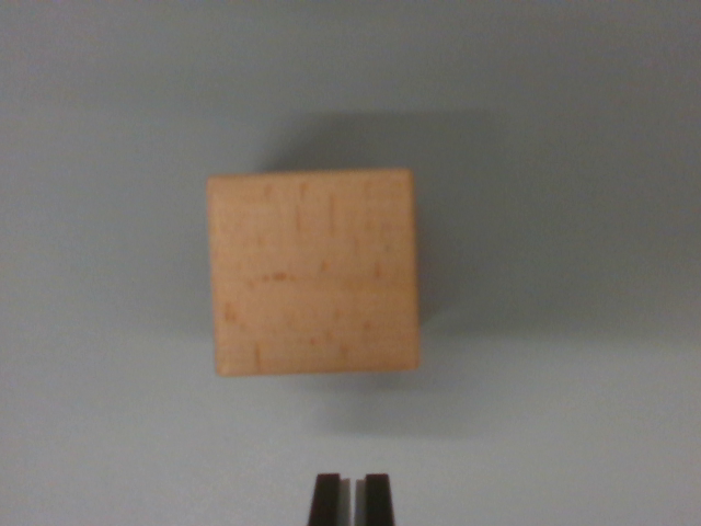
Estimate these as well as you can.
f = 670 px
**Question:** Quick check: width of the small light wooden cube?
[1] 4.4 cm
[2] 8.6 cm
[3] 2.2 cm
**Answer:** 1

**Question:** depth of the small light wooden cube
[1] 14.3 cm
[2] 30.6 cm
**Answer:** 1

